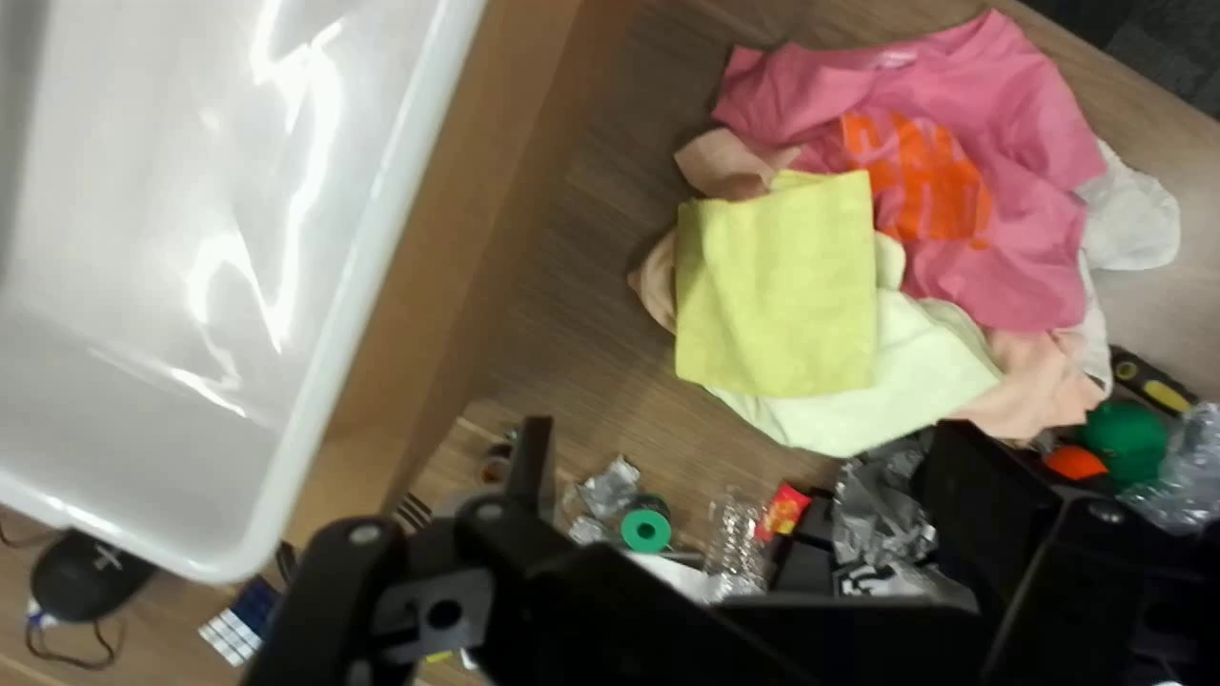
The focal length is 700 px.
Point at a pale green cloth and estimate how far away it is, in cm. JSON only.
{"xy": [934, 373], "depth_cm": 55.2}
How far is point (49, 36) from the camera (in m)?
0.357
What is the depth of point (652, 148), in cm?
59.3
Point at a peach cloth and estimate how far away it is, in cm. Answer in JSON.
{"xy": [1044, 396], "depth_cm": 56.1}
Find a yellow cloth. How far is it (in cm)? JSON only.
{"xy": [773, 260], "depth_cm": 54.3}
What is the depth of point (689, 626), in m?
0.082
